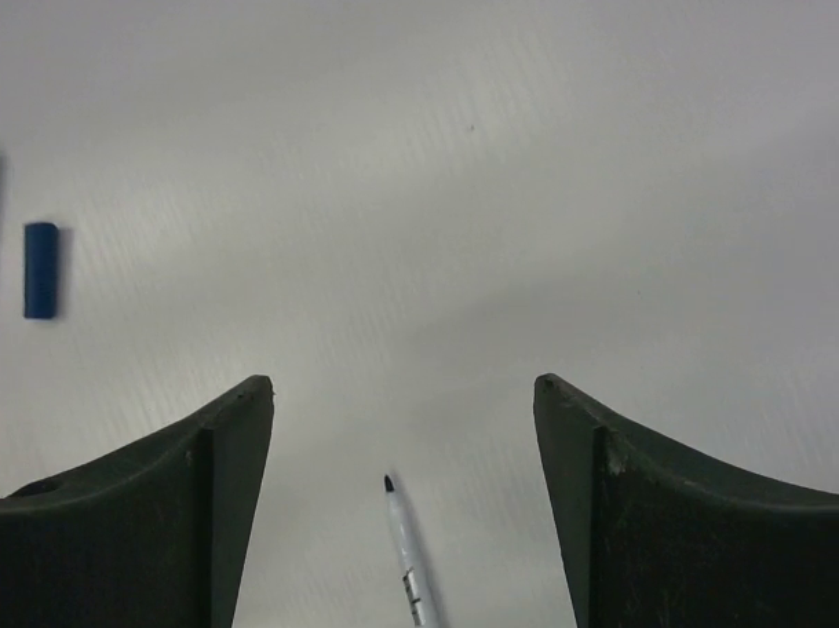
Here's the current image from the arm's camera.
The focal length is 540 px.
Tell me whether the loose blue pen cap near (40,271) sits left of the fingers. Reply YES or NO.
YES

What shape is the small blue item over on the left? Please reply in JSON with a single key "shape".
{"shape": "cylinder"}

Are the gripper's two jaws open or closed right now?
The two jaws are open, with a wide gap between them.

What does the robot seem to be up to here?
It seems to be getting ready to pick up a marker, perhaps to put its cap back on.

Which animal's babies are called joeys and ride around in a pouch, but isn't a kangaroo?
A koala, for example

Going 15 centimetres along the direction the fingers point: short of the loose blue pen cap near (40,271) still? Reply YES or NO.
NO

